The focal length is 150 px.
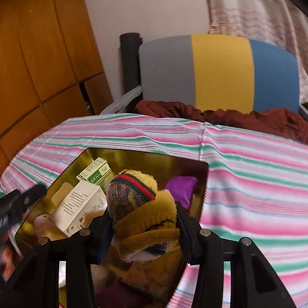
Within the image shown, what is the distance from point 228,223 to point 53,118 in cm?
109.7

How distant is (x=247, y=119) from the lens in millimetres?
374

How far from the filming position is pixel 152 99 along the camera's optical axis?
0.973 metres

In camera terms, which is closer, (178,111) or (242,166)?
(242,166)

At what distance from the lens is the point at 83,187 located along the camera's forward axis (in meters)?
0.217

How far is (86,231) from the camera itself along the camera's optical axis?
0.072 meters

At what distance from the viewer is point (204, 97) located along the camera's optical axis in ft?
2.704

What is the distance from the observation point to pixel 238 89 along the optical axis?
0.704 m

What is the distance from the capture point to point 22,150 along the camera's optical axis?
57.4 centimetres

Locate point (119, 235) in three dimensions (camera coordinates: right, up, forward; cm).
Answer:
(-2.2, -5.4, 8.5)

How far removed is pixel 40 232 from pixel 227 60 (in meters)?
1.047

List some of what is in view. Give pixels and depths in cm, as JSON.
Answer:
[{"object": "white box", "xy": [79, 208], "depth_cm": 18.2}, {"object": "gold tray", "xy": [148, 155], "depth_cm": 26.3}]

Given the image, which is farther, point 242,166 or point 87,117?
point 87,117

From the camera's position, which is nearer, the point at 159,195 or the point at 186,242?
the point at 186,242

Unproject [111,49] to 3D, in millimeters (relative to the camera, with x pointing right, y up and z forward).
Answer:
(-373, 989, 1060)

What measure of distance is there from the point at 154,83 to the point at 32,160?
0.851 metres

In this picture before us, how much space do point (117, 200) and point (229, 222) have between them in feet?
0.575

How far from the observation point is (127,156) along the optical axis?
0.287 metres
